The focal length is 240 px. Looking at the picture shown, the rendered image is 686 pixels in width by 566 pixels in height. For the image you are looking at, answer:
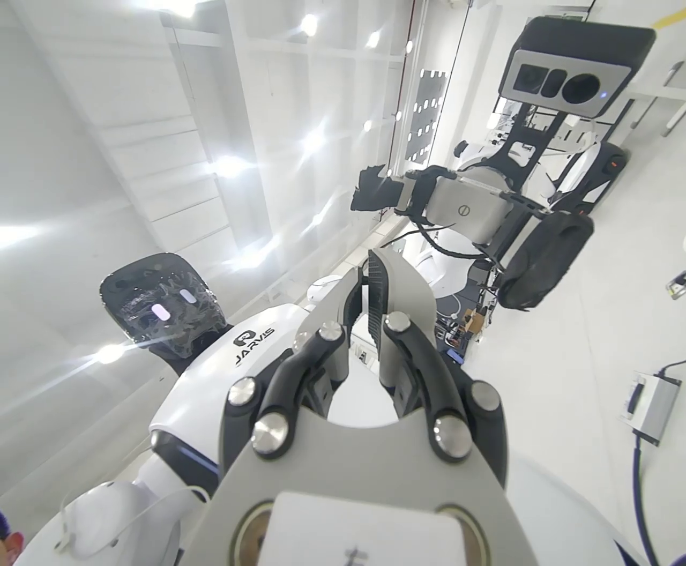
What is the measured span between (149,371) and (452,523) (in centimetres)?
635.9

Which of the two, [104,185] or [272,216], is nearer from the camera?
[104,185]

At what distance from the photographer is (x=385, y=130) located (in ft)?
23.80

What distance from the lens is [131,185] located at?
343.4 centimetres

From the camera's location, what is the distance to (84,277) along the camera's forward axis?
3.40 m

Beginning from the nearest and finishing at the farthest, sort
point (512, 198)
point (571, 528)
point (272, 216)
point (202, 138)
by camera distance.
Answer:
1. point (512, 198)
2. point (571, 528)
3. point (202, 138)
4. point (272, 216)

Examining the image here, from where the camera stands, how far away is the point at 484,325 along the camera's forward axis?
14.447ft

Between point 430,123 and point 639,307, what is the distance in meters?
7.64

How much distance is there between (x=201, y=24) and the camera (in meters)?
3.41

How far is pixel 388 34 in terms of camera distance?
599.1cm

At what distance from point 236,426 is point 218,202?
523.4 centimetres

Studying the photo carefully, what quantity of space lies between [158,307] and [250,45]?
5117mm

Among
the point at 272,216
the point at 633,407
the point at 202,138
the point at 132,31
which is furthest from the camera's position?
the point at 272,216

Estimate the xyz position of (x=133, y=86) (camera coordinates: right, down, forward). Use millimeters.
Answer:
(-3002, -2330, 3114)

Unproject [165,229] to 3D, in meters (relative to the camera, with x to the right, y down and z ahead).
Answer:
(-3.267, -0.575, 3.932)

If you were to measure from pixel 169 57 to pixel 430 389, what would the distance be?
508.4cm

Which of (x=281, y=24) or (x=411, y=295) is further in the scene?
(x=281, y=24)

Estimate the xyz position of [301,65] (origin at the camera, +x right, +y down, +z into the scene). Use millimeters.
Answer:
(-1188, -3798, 4561)

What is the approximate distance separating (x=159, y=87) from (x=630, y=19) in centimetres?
638.3

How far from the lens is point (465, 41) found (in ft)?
20.16

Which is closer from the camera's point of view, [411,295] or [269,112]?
[411,295]

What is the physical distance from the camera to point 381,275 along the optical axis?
0.363ft

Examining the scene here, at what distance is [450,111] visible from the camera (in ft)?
22.52
